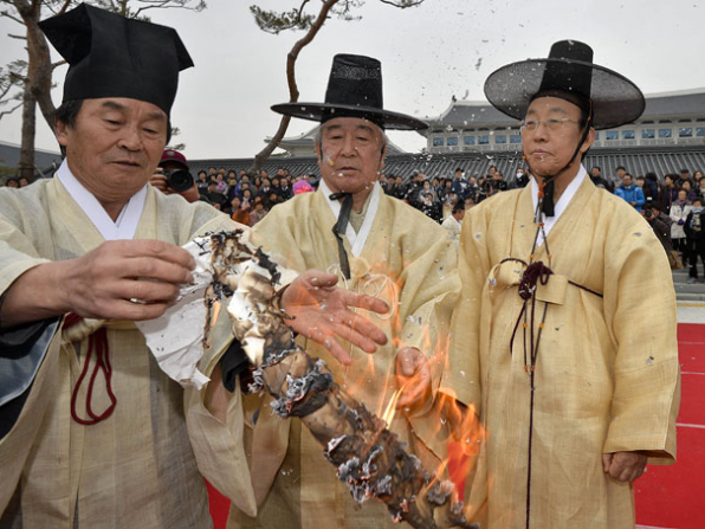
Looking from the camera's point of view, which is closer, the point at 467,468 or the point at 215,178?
the point at 467,468

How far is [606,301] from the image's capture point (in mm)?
2129

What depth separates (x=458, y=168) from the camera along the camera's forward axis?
1266cm

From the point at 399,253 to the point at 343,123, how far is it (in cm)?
65

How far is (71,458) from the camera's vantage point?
52.7 inches

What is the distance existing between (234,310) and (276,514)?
157 cm

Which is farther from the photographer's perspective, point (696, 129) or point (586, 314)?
point (696, 129)

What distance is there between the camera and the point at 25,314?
3.37 feet

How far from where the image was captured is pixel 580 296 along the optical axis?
2.17m

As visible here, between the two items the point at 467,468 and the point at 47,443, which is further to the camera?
the point at 467,468

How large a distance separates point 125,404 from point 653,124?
105 ft

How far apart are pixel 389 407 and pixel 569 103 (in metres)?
1.51

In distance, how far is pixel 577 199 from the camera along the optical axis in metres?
2.29

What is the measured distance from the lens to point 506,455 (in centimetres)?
220

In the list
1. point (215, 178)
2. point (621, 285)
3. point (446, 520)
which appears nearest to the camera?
point (446, 520)

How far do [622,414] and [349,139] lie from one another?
1.62 m

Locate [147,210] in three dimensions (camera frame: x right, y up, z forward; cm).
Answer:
(-61, 16, 155)

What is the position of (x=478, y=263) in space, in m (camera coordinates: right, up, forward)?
(0.60, 0.01, 2.46)

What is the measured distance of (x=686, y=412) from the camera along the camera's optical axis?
16.3 feet

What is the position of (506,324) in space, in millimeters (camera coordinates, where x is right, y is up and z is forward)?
(681, -266, 2263)

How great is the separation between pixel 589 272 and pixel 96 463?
6.26ft

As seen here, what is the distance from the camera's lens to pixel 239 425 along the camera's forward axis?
151 centimetres

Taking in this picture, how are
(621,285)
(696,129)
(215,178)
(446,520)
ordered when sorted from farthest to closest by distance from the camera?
1. (696,129)
2. (215,178)
3. (621,285)
4. (446,520)
